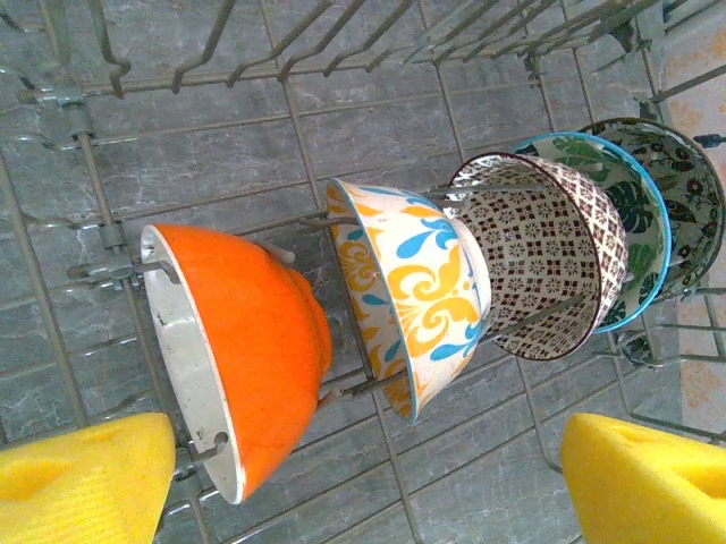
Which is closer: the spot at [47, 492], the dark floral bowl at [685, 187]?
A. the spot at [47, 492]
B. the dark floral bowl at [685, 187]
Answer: A
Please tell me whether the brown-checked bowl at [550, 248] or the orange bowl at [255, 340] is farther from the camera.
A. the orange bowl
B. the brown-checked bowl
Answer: B
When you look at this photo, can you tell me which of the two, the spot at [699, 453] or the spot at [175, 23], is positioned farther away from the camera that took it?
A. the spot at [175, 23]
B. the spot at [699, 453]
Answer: A
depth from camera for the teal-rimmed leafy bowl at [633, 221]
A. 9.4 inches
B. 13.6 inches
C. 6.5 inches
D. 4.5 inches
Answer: A
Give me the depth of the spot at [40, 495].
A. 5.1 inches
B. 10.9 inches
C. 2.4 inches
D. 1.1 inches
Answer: C
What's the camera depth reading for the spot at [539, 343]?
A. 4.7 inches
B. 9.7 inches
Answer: B
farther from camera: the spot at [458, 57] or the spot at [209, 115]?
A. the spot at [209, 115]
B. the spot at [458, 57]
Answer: B
